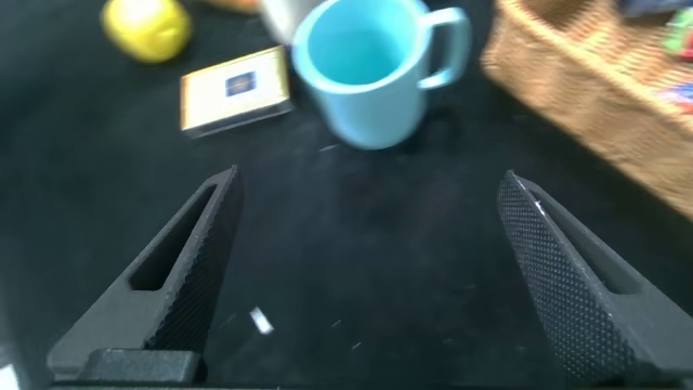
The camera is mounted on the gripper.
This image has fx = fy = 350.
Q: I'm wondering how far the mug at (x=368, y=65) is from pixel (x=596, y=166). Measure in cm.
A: Roughly 18.3 cm
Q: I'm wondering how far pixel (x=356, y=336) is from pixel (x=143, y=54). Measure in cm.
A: Roughly 34.0 cm
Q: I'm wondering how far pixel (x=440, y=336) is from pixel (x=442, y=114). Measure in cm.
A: Roughly 17.2 cm
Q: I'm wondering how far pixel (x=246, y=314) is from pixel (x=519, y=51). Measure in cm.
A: Roughly 28.0 cm
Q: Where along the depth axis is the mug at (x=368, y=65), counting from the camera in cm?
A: Roughly 27.3 cm
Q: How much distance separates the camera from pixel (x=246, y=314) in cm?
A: Roughly 27.2 cm
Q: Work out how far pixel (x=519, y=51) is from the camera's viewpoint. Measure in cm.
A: Roughly 24.8 cm
